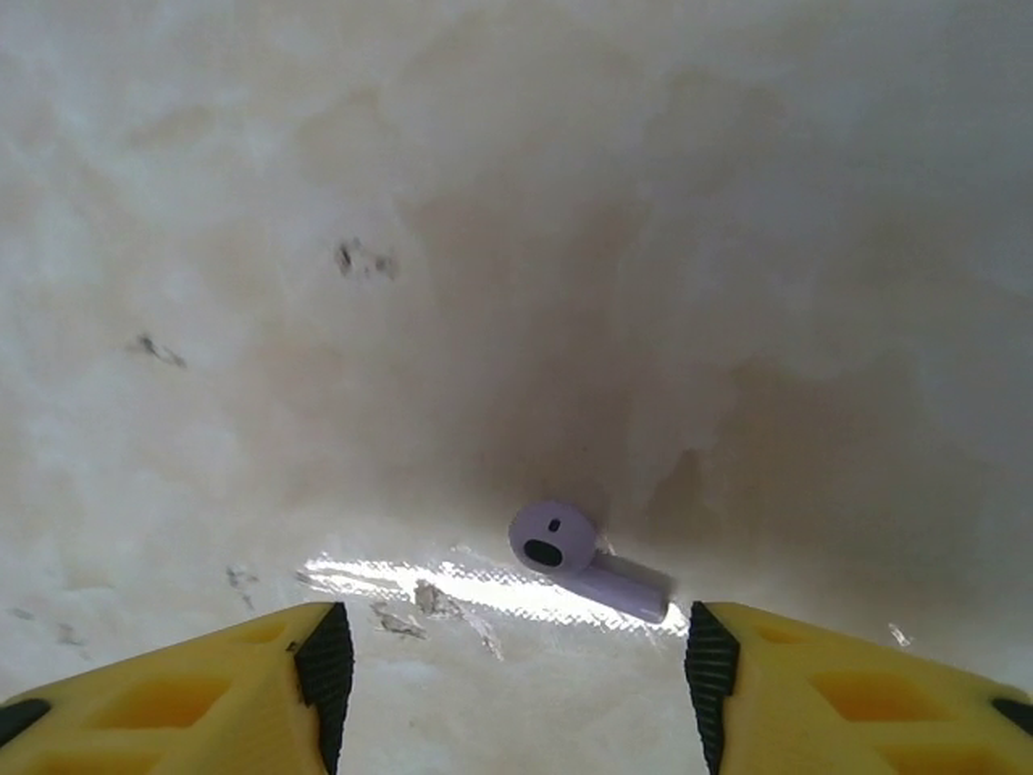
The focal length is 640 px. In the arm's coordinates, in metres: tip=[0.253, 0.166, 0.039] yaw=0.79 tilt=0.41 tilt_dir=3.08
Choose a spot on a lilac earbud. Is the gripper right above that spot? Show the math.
Lilac earbud: at (554, 536)
Where the gripper would land: (547, 585)
Offset right in the picture: about 0.001 m
Offset up in the picture: about 0.008 m
Picture right, in the arm's axes = (cos(yaw), sin(yaw)) = (cos(0.79), sin(0.79)) = (0.704, 0.710)
Picture up, in the arm's axes = (-sin(yaw), cos(yaw)) = (-0.710, 0.704)
Move = offset right * picture right + offset up * picture up = 0.001 * (0.704, 0.710) + 0.008 * (-0.710, 0.704) = (-0.005, 0.006) m
New position = tip + move = (0.253, 0.166) + (-0.005, 0.006) = (0.248, 0.172) m
Length of the move = sqrt((-0.005)^2 + 0.006^2) = 0.008 m
Lined up (within 0.02 m)? 0.008 < 0.02, so yes
